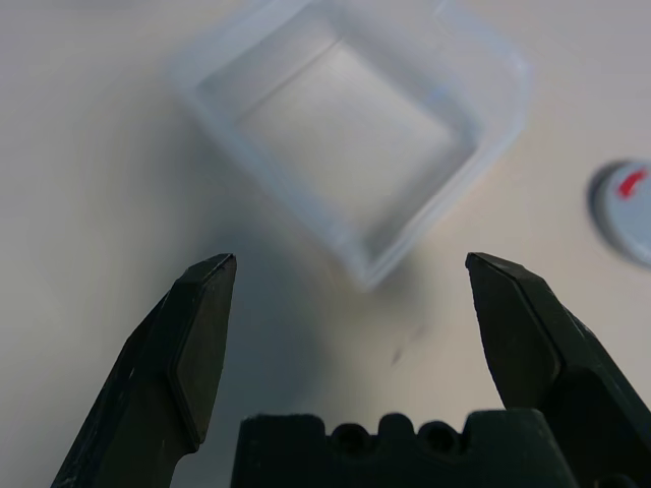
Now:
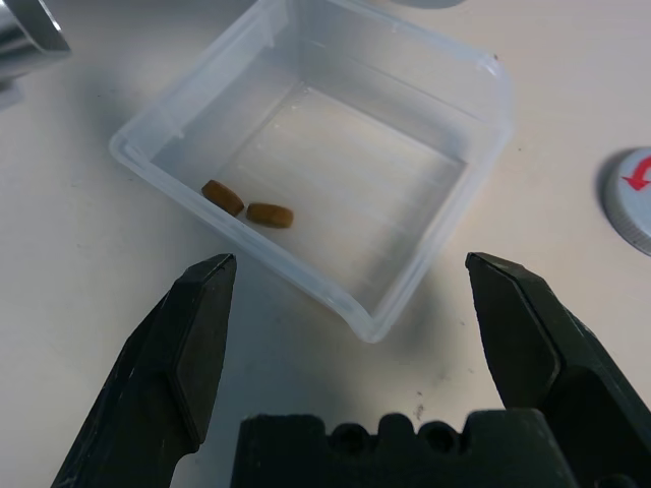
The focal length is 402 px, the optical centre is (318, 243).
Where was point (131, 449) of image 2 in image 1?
on the gripper
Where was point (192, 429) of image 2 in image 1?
on the gripper
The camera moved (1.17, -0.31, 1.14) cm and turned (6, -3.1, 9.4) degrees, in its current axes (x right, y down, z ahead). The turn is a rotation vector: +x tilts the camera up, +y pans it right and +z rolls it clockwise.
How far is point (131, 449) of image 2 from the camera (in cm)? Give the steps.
In image 1: it moves with the camera, so can't triangulate
Estimated depth ≈ 7.3 cm
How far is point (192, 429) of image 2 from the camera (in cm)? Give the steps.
In image 1: it moves with the camera, so can't triangulate
Estimated depth ≈ 9.2 cm
